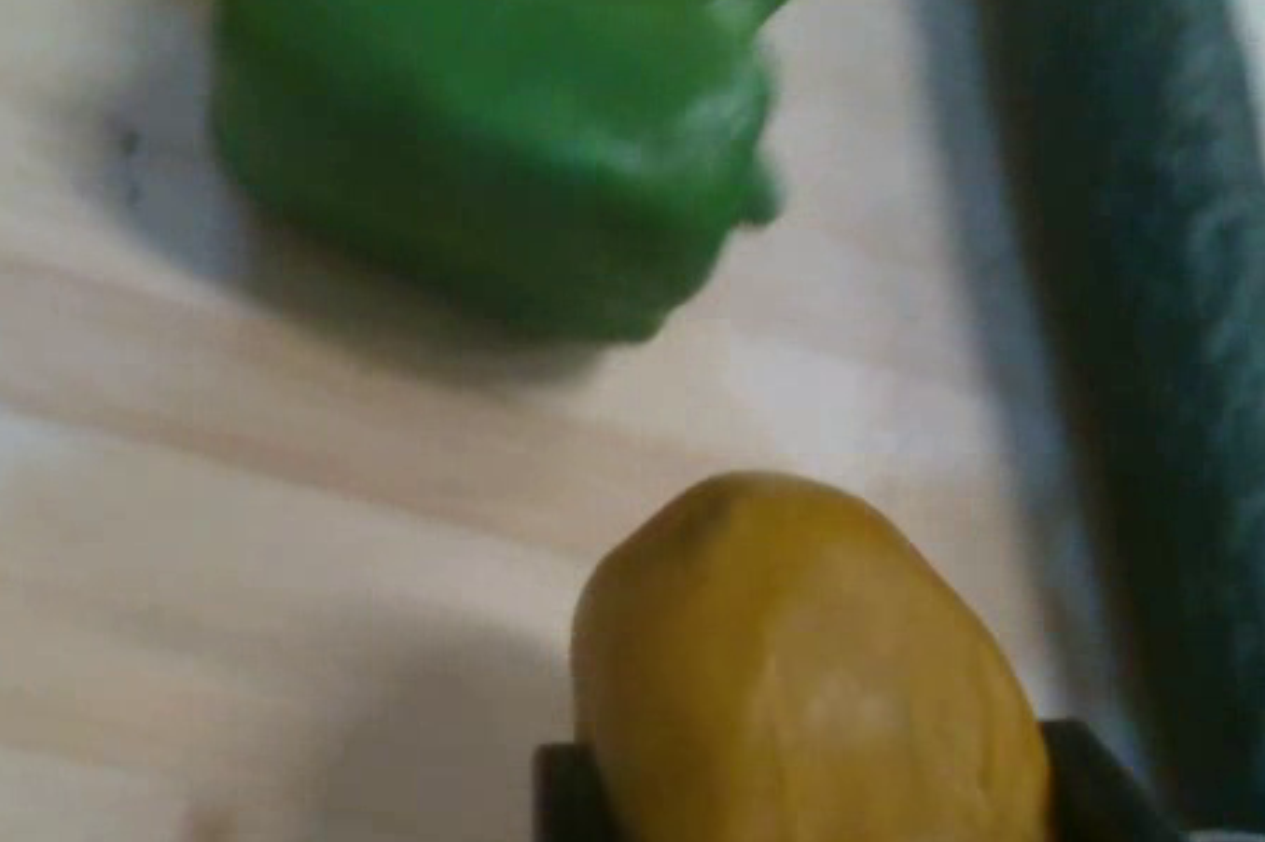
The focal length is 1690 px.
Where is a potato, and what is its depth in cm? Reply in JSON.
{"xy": [829, 765], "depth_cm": 15.5}
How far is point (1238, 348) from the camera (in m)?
0.26
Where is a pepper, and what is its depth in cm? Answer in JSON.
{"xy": [507, 82], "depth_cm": 22.7}
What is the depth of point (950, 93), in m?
0.30
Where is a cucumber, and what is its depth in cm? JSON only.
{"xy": [1207, 379], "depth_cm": 26.2}
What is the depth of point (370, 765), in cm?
24.3
